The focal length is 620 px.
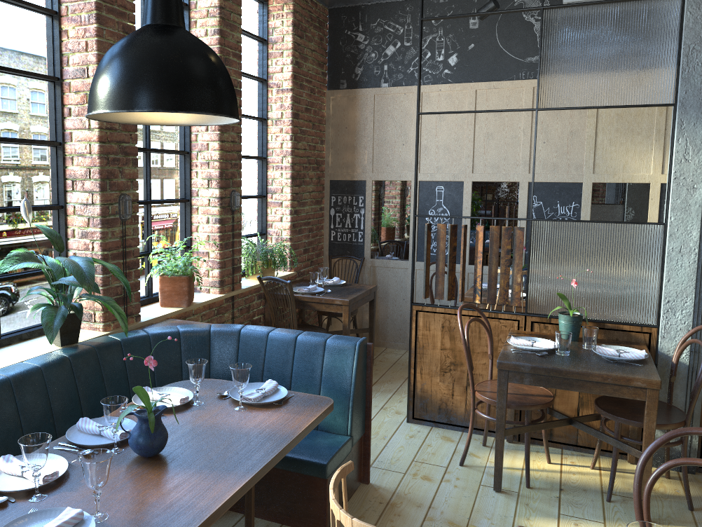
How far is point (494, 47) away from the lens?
18.1 ft

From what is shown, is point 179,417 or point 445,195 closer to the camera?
point 179,417

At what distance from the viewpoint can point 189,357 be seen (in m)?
3.35

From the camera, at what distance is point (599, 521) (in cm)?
319

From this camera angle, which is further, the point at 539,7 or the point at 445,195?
the point at 445,195

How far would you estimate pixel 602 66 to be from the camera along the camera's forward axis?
3694 millimetres

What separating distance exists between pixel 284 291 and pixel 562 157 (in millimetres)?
2641

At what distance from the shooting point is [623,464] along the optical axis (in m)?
3.83

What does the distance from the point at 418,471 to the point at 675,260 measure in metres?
1.87

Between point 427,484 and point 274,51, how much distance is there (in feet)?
12.3

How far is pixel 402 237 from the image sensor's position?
6.00 meters

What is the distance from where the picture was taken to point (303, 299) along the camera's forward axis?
4.95 meters

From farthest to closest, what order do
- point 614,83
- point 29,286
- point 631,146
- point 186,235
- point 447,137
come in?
point 447,137 → point 631,146 → point 186,235 → point 614,83 → point 29,286

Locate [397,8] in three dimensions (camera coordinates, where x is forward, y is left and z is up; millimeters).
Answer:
(5758, -426, 2383)

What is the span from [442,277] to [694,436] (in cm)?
166

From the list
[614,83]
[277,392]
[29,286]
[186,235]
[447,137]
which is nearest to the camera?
[277,392]

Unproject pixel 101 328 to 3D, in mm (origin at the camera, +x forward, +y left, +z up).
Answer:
(3273, 1357, -355)

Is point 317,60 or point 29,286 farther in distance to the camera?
point 317,60

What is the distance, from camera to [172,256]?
154 inches

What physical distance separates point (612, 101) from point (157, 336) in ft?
9.54

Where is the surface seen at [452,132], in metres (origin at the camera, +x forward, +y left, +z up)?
(5.72, -0.92, 1.20)

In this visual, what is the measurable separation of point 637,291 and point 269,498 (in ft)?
7.92

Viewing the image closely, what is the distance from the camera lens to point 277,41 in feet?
17.5
